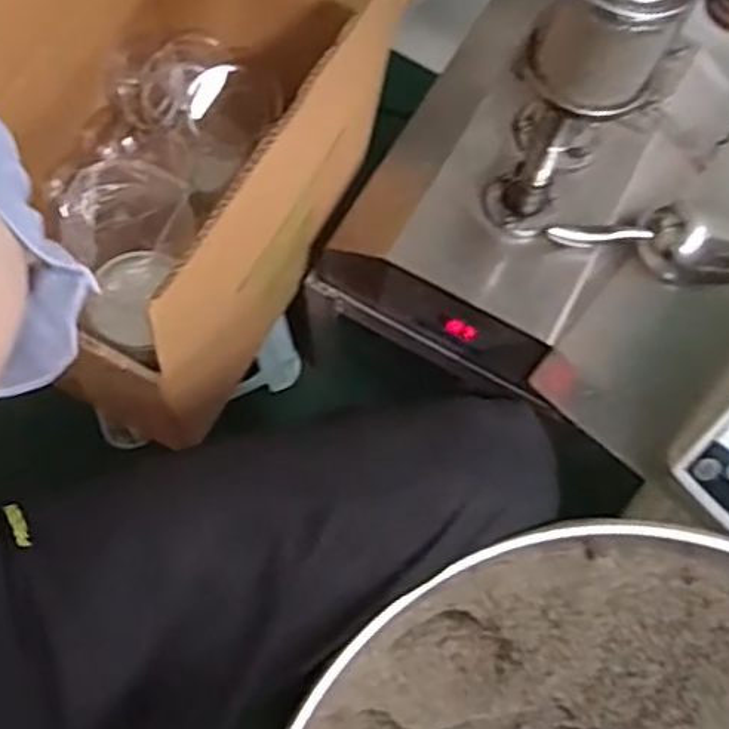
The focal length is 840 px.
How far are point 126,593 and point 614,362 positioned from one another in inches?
20.73

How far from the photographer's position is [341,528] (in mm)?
508

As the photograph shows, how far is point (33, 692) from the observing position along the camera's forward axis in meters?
0.439

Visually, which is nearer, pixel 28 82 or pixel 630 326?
pixel 28 82

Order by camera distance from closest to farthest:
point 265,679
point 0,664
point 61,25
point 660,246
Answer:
point 0,664
point 265,679
point 61,25
point 660,246

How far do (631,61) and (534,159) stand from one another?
18.2 centimetres

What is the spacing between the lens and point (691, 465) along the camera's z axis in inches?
28.04

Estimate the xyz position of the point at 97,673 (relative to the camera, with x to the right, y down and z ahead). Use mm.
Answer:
(-148, 169, 464)

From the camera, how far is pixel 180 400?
0.689 metres

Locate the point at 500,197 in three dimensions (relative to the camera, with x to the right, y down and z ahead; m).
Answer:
(0.133, -0.167, 0.833)

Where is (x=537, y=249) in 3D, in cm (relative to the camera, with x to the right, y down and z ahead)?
(17.0, -11.7, 84.7)

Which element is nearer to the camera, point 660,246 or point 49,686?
point 49,686

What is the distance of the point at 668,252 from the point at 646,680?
0.394m

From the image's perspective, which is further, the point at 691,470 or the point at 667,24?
the point at 691,470

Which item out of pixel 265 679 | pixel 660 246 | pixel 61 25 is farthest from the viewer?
pixel 660 246

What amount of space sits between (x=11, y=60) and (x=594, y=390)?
2.016ft

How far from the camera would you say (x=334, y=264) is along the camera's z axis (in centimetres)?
89.3

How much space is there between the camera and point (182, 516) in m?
0.500

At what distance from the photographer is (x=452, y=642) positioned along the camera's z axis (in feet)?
2.090

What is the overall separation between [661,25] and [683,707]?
0.453m

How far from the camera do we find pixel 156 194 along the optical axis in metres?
0.645

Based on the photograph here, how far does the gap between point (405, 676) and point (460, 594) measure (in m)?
0.070

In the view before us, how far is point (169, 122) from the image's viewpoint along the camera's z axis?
0.866 m
